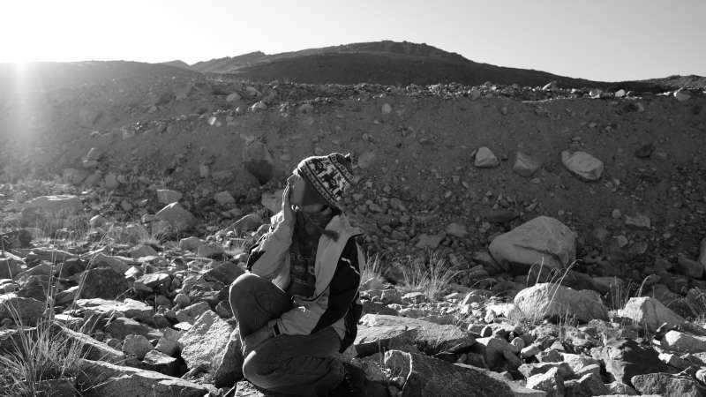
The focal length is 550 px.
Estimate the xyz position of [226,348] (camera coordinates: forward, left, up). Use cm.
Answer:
(290, 67, -79)

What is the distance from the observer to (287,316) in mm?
2498

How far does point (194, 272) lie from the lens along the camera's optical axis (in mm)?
4781

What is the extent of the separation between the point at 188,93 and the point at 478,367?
9727 millimetres

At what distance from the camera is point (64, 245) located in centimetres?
547

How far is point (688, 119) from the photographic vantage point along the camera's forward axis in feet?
29.6

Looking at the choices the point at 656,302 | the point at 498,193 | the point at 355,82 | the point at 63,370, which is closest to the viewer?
the point at 63,370

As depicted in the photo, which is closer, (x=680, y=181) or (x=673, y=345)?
(x=673, y=345)

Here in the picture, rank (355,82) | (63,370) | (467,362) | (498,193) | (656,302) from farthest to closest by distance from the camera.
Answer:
(355,82) → (498,193) → (656,302) → (467,362) → (63,370)

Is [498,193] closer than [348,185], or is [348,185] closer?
[348,185]

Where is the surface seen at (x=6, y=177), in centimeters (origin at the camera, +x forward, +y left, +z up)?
(962, 607, 36)

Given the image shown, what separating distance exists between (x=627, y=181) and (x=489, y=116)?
7.47 feet

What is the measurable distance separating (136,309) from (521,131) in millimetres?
6728

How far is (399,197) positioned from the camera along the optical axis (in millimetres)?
7938

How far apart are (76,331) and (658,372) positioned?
10.7ft

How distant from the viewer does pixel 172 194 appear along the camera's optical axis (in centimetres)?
798

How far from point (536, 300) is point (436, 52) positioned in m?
51.9

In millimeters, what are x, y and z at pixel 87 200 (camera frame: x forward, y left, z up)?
(8109, 3919, -33)

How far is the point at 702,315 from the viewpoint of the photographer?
15.9 ft

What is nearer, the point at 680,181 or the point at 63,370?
the point at 63,370

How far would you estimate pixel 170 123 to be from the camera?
9789mm

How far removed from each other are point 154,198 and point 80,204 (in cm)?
99

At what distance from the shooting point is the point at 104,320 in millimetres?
3422
